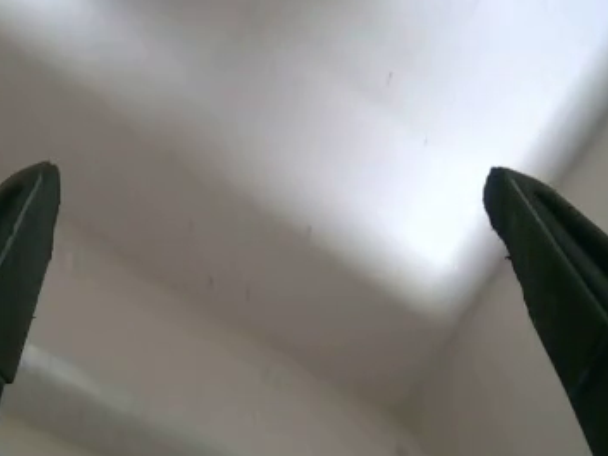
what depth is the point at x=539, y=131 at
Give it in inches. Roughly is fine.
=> 13 in
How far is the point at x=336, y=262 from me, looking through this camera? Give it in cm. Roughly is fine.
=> 31 cm
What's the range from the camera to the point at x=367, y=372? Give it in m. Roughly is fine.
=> 0.33 m
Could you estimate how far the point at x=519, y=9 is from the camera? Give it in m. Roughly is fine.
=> 0.30 m
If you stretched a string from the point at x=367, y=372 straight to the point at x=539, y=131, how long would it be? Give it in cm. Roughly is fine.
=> 17 cm
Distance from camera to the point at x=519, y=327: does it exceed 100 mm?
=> yes
